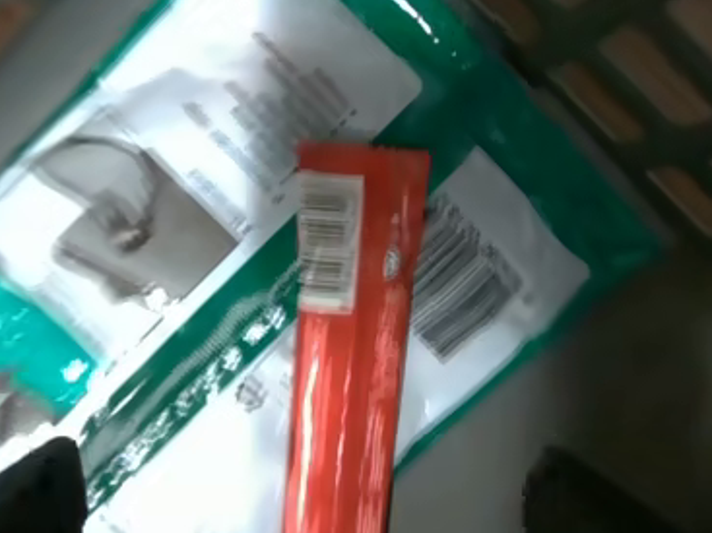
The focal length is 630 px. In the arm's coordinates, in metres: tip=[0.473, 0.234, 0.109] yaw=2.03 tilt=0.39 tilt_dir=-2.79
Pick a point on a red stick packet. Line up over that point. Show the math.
Red stick packet: at (348, 373)
Going straight down, the gripper lands at: (298, 372)
Gap right in the image ≈ 0.013 m
Gap up in the image ≈ 0.001 m
Image right, in the arm's axes = (cos(yaw), sin(yaw)) = (cos(2.03), sin(2.03)) = (-0.443, 0.896)
Image up, in the arm's axes = (-sin(yaw), cos(yaw)) = (-0.896, -0.443)
Move = gap right × image right + gap up × image up = 0.013 × (-0.443, 0.896) + 0.001 × (-0.896, -0.443) = (-0.007, 0.011) m
New position = tip + move = (0.473, 0.234) + (-0.007, 0.011) = (0.466, 0.245) m
Distance to move = √((-0.007)² + 0.011²) = 0.013 m
Lined up already (within 0.02 m)? 0.013 < 0.02, so yes
